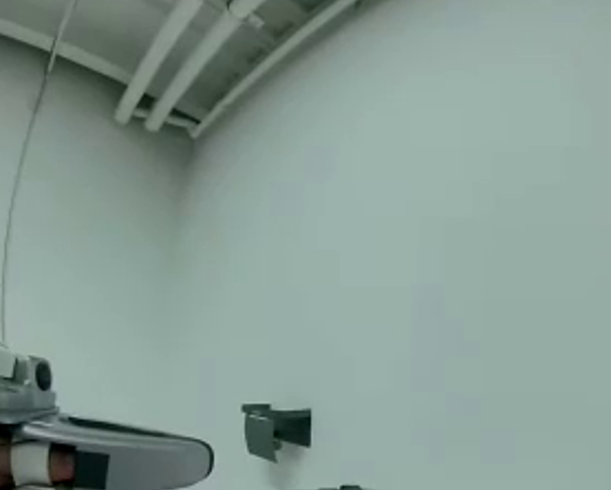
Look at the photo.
deeper of pixel <585, 469> and pixel <164, 420>: Pixel <164, 420>.
pixel <166, 318> depth estimate: 1.61 m.
estimated depth of pixel <545, 382>: 0.42 m.
pixel <239, 177> observed depth: 1.46 m.
sensor-to-pixel <541, 427> distance: 0.40 m.
depth of pixel <76, 235>: 1.52 m.
